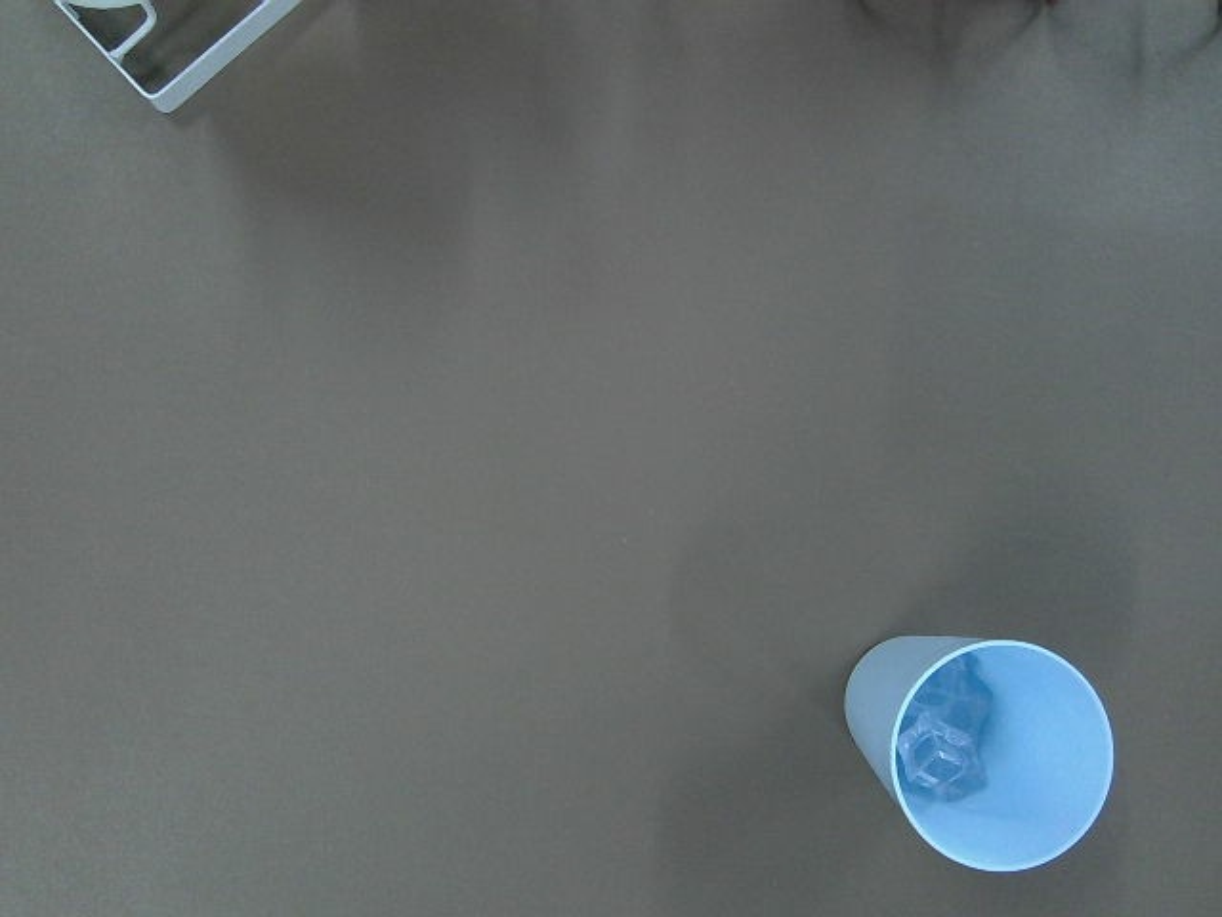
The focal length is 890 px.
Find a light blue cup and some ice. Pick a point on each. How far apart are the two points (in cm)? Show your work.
Light blue cup: pixel (984, 755), depth ≈ 36.2 cm
Ice: pixel (948, 736), depth ≈ 36.6 cm
Difference in the image plane ≈ 1.5 cm
Depth difference = 36.6 − 36.2 = 0.4 cm
Straight-line distance = √(difference in the image plane² + depth difference²) = √(1.5² + 0.4²) = 1.6 cm
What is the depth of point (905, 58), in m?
0.393
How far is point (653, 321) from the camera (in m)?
0.380
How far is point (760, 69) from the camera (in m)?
0.389
